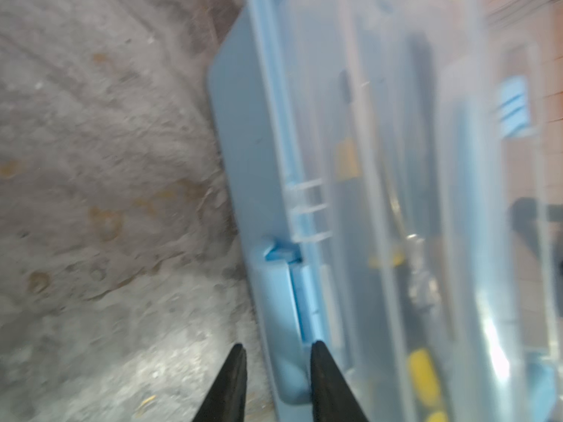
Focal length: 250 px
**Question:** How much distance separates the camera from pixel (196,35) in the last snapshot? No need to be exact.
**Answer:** 15 cm

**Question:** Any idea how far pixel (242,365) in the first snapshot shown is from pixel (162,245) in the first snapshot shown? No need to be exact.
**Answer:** 8 cm

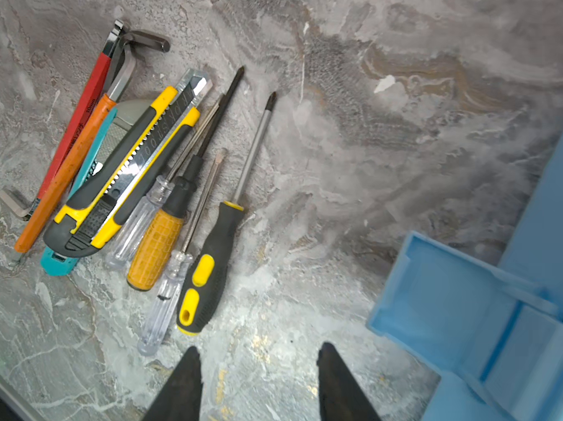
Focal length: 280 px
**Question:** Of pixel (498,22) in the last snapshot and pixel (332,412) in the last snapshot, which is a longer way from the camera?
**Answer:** Pixel (498,22) in the last snapshot

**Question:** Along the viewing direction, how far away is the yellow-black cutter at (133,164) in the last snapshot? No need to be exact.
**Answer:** 19 cm

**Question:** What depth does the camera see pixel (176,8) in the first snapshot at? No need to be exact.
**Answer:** 15 cm

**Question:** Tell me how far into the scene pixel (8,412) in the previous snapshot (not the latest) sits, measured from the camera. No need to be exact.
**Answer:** 10 cm

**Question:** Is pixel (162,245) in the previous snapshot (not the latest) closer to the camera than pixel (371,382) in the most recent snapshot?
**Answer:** Yep

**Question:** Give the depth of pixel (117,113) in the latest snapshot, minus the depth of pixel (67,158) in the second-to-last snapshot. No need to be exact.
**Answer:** 7 cm

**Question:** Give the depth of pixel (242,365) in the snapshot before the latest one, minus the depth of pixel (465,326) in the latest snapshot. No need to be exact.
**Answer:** -5 cm

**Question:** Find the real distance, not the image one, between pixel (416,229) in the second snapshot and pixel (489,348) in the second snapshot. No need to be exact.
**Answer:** 7 cm

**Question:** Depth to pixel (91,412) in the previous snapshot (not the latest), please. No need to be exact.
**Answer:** 11 cm

